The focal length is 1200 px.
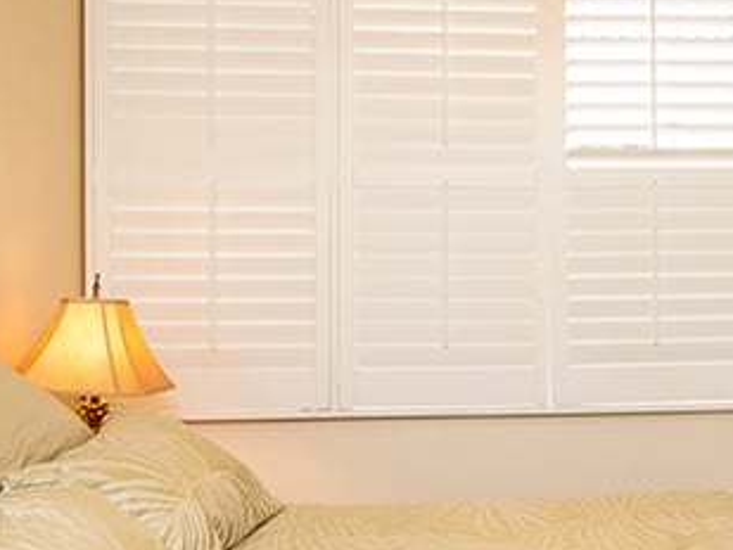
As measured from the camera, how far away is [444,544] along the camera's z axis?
2658 mm

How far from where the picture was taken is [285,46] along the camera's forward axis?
4059 mm

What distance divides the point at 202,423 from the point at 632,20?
6.41ft

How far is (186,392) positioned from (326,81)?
1110mm

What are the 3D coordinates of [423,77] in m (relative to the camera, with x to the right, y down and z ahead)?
(0.20, -0.65, 4.03)

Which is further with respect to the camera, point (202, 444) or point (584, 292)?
point (584, 292)

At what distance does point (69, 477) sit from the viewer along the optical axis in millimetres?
2308

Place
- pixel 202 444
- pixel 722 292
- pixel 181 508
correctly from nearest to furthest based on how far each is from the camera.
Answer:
pixel 181 508 → pixel 202 444 → pixel 722 292

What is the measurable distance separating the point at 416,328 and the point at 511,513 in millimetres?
1193

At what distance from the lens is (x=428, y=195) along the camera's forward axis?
4.02 m

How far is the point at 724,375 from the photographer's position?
3.96 meters

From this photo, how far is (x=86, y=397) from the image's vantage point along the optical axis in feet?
11.8

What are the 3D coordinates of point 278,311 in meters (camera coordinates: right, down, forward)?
(-0.27, 0.12, 4.04)

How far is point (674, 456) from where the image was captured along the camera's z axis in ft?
13.1

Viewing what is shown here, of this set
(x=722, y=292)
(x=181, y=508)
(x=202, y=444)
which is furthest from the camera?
(x=722, y=292)

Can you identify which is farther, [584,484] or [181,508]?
[584,484]

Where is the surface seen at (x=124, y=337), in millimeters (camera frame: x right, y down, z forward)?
(-667, 183, 3549)

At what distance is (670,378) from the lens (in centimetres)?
396

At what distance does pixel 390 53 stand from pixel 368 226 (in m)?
0.57

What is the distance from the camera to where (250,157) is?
13.3 ft

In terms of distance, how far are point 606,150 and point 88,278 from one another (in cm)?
175

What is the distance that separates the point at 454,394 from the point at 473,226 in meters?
0.56

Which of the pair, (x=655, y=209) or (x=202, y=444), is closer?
(x=202, y=444)
